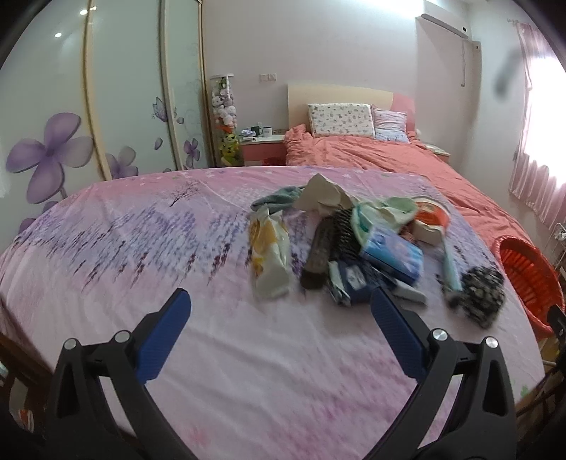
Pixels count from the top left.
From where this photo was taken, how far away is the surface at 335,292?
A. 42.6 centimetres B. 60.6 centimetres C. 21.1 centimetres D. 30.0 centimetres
C

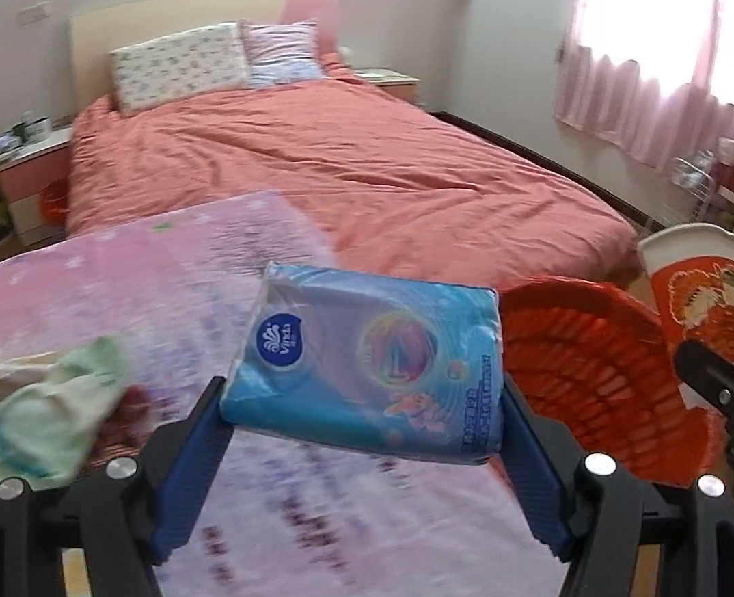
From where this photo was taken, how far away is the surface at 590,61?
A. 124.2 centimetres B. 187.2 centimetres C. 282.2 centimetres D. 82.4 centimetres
B

